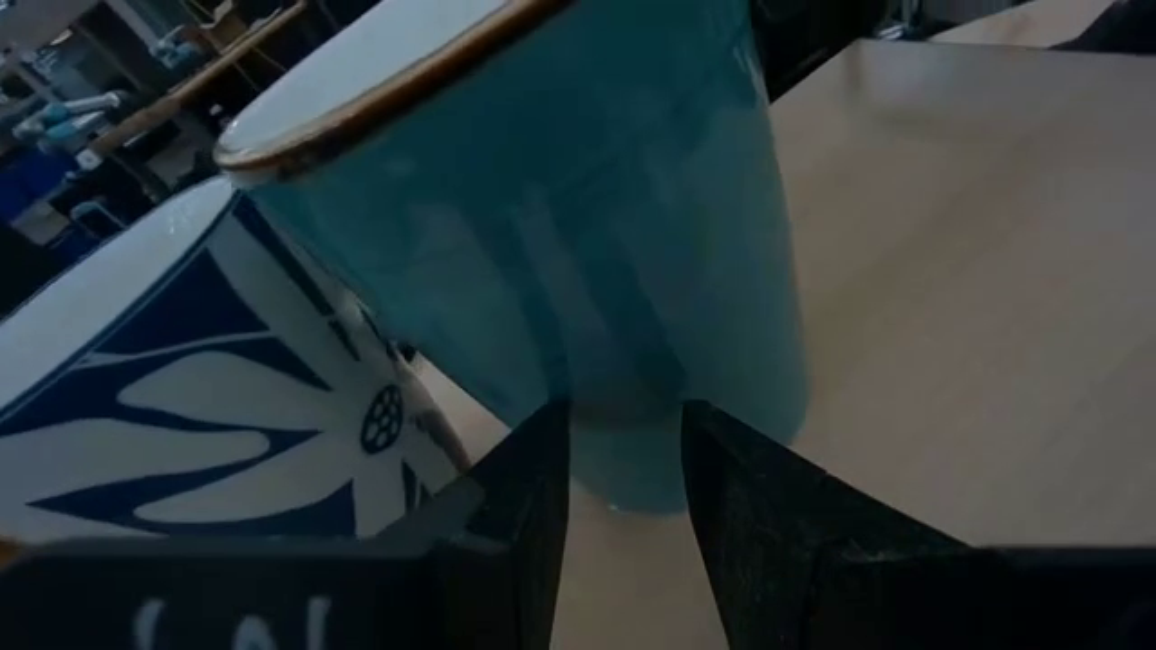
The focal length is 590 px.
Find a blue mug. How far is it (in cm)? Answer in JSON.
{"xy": [219, 412], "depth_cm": 10.7}
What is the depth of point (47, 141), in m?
2.83
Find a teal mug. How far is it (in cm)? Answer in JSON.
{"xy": [508, 154], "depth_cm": 7.4}
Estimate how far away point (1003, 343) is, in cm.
13.8
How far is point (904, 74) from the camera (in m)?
0.23
